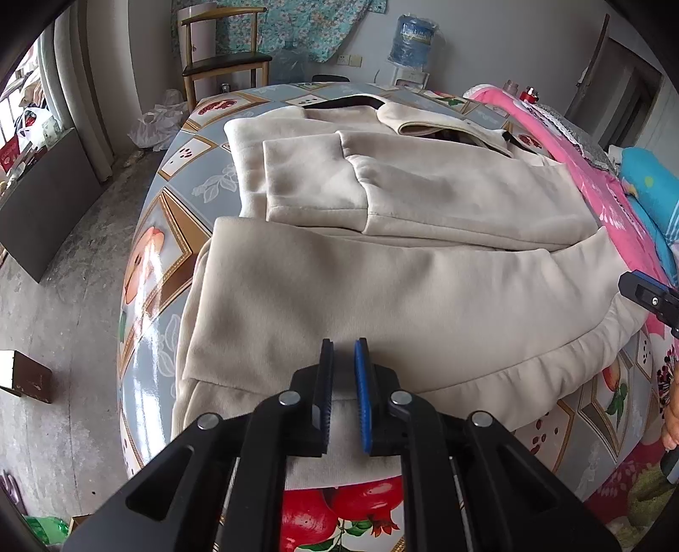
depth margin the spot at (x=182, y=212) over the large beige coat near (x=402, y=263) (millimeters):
28
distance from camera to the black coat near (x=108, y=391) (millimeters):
No black coat in this image
